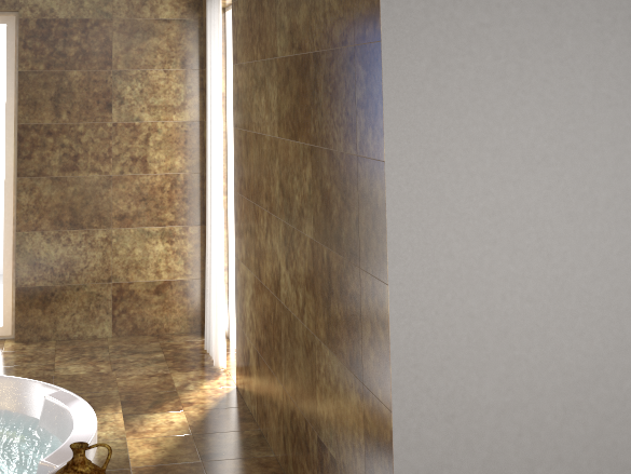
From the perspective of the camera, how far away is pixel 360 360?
3.21 metres

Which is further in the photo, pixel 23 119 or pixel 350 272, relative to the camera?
pixel 23 119

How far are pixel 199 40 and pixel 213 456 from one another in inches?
116

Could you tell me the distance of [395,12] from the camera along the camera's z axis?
2780 mm

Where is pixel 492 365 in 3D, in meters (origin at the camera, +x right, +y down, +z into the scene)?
(0.52, 0.36, 3.01)

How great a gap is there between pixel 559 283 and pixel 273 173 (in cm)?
166

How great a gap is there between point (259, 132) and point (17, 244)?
2.46 meters

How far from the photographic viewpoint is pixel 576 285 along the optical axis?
3045 mm

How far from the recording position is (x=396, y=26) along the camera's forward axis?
279 cm

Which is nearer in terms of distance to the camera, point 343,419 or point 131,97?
point 343,419

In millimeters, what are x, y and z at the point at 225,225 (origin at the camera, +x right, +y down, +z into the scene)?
(-601, -78, 6432)

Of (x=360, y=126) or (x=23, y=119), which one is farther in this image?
(x=23, y=119)

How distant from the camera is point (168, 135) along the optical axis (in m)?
6.44

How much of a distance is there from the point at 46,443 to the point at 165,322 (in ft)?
7.16

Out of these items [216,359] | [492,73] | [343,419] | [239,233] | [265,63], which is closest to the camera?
[492,73]

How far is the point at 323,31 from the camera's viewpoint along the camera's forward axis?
11.1 ft

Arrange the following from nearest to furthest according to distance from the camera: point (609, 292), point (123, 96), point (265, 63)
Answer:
point (609, 292)
point (265, 63)
point (123, 96)

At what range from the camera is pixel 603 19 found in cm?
296

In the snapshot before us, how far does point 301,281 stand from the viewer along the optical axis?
3.93m

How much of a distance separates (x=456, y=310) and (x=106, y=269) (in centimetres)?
396

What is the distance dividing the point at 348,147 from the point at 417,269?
50 cm

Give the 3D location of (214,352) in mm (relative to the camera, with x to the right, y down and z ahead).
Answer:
(-607, 660, 5846)

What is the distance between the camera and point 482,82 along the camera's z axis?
288 centimetres
